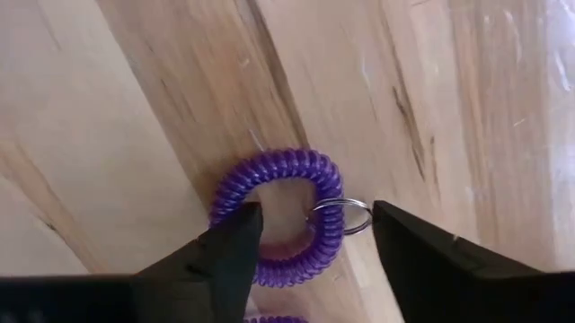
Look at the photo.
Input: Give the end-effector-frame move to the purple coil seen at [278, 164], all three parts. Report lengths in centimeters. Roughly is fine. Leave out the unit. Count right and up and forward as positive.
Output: [-2, 2, -1]
